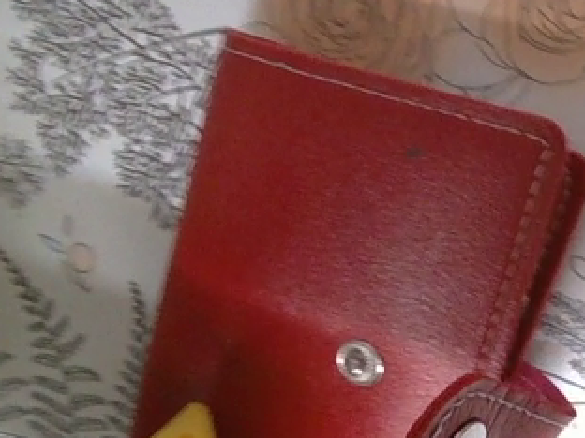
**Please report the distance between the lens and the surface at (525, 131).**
11.0 cm

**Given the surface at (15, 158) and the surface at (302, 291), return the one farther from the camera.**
The surface at (15, 158)

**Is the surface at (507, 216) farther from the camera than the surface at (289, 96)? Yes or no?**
No

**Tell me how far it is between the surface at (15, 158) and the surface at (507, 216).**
13.1 cm

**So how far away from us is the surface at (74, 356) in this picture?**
19.2 cm

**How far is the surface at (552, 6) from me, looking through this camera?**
12.9 cm

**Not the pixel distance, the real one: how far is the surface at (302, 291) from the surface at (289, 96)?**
3.6 cm

